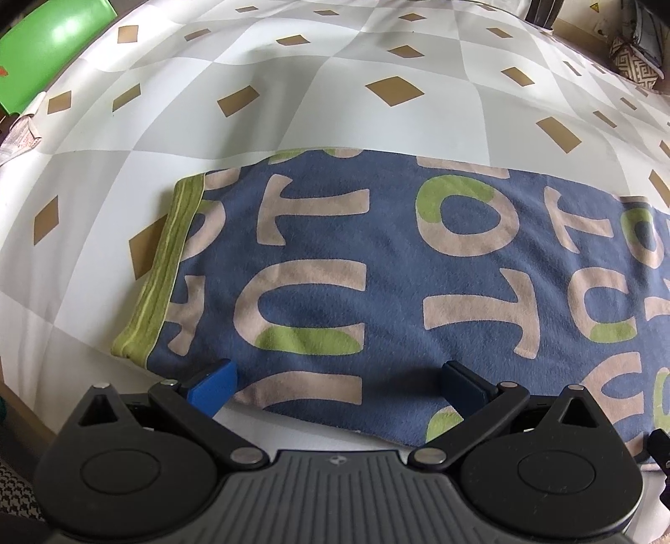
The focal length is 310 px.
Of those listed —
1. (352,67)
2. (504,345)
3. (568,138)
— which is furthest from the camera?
(352,67)

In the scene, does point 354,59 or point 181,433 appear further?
point 354,59

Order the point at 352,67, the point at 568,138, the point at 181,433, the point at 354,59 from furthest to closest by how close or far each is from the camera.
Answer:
the point at 354,59, the point at 352,67, the point at 568,138, the point at 181,433

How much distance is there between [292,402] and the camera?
0.141 meters

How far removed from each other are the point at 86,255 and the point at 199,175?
131 mm

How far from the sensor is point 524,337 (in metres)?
0.152

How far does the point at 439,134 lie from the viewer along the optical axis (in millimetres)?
216

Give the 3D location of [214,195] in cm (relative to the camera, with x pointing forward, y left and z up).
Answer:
(20.7, 8.9, 6.8)

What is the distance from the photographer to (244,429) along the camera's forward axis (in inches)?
5.69

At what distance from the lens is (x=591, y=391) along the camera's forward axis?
13.5 cm

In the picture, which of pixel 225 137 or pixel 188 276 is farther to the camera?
pixel 225 137

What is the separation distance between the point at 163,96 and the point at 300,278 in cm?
31.3

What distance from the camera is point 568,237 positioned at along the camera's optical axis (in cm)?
17.4

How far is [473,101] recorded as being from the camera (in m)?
0.234

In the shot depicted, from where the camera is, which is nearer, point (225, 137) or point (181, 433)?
point (181, 433)

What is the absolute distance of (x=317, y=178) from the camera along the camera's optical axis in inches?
7.70

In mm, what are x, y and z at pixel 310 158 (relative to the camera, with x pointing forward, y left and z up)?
(203, 19, 92)

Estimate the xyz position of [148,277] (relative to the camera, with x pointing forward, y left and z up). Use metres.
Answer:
(0.190, 0.132, 0.009)

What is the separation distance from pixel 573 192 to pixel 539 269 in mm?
96

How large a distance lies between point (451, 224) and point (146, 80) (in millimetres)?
421

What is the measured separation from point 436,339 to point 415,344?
12mm

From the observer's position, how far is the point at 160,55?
322 mm

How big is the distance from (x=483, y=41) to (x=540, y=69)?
10.8cm
